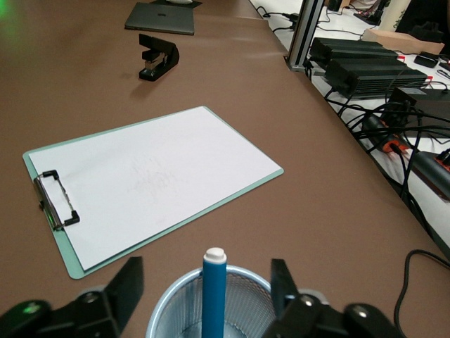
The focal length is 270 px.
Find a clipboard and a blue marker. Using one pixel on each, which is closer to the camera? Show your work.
Clipboard: pixel (202, 163), depth ≈ 41.1 cm
Blue marker: pixel (214, 260), depth ≈ 16.7 cm
Compare the depths: 16.7 < 41.1
Answer: blue marker
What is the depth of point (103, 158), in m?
0.388
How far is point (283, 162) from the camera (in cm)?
44.3
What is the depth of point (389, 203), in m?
0.406
